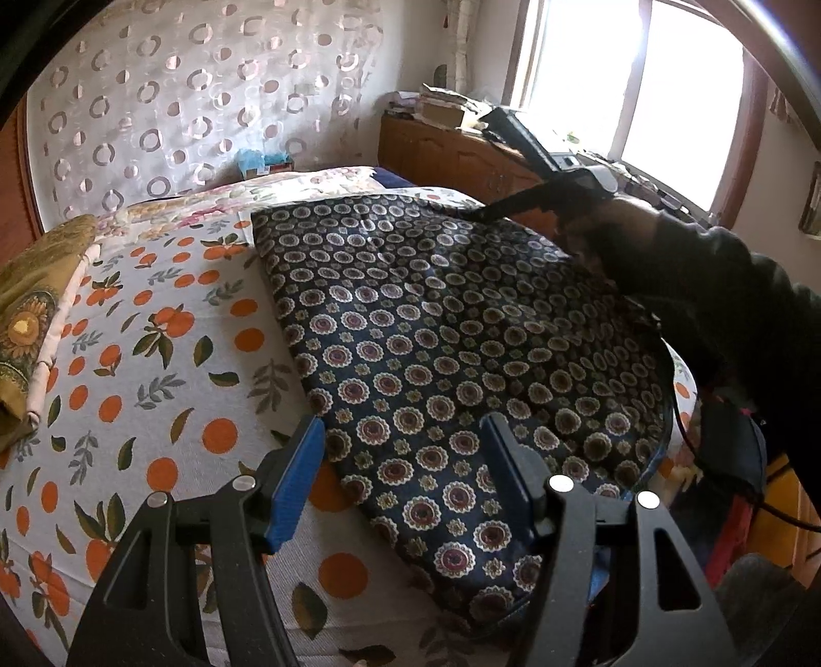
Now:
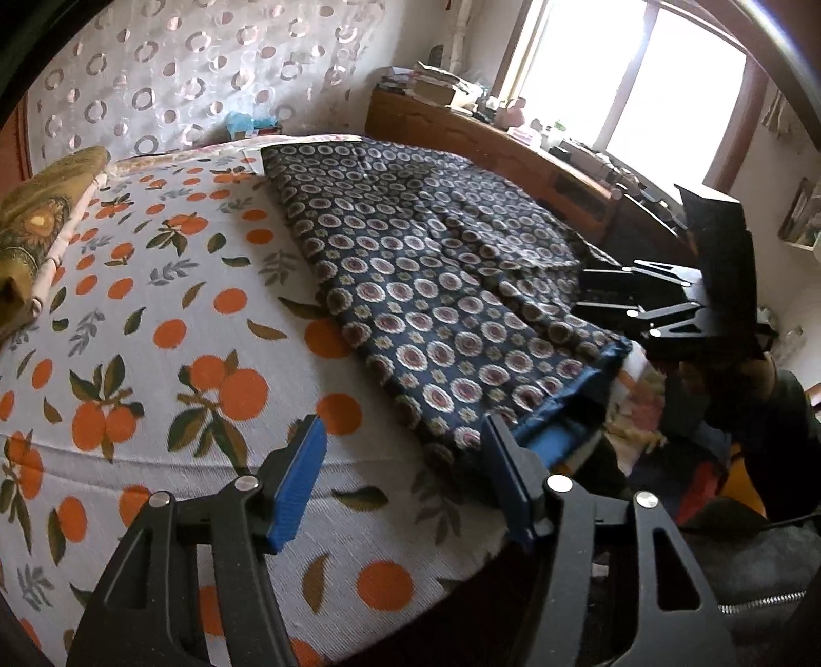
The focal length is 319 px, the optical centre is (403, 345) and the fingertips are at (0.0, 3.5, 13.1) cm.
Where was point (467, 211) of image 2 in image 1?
[487, 275]
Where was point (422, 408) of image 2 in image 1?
[432, 576]
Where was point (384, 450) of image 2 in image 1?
[391, 611]
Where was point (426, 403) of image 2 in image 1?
[437, 572]
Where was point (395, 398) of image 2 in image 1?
[402, 563]
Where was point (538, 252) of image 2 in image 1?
[570, 319]
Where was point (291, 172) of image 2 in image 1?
[280, 249]
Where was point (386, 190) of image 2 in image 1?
[393, 257]
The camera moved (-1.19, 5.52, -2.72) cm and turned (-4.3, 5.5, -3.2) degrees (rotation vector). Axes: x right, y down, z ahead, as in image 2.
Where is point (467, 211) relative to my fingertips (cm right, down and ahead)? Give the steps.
In image 1: (487, 275)
Lens distortion: too large to triangulate
Estimated depth ≈ 28.6 cm
Right of the camera ≈ 6.2 cm
Down from the camera ≈ -13.0 cm
Offset = (right, down, depth) - fingertips = (6.2, -13.0, 28.6) - (0.0, 3.5, 13.1) = (6.2, -16.5, 15.5) cm
Between the fingers? no
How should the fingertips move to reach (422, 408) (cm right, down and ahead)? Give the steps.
In image 1: (432, 576)
Lens distortion: too large to triangulate
Estimated depth ≈ 13.2 cm
Right of the camera = (x - centre x) · depth / focal length = (422 - 403) · 13.2 / 319 = 0.8 cm
Down from the camera = (y - centre y) · depth / focal length = (408 - 345) · 13.2 / 319 = 2.6 cm
Offset = (right, down, depth) - fingertips = (0.8, 2.6, 13.2) - (0.0, 3.5, 13.1) = (0.8, -0.9, 0.1) cm
Between the fingers? yes
